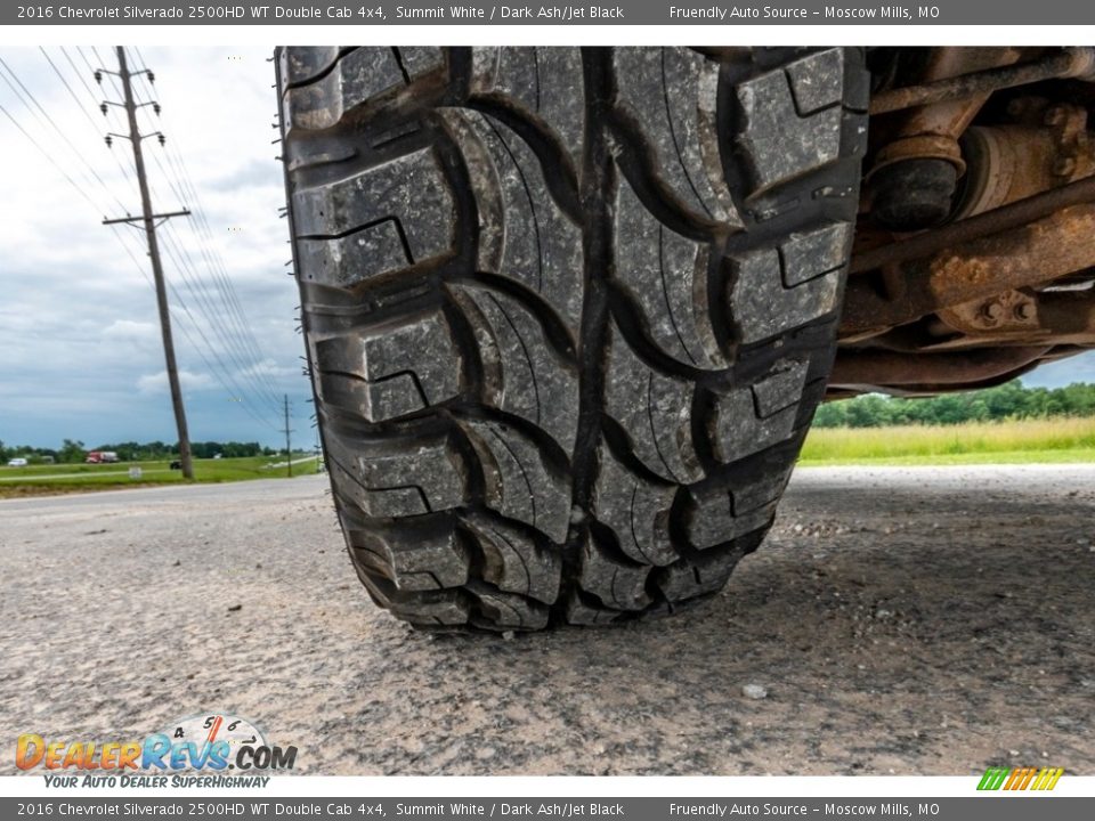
[INFO] pixel [602, 576] vs the tread block at [518, 214] closest: The tread block at [518, 214].
[INFO] distance to pixel [987, 206] minus distance to pixel [533, 193]: 16.9 centimetres.
[INFO] depth reading for the truck tire at [565, 311]: 36.6 centimetres.
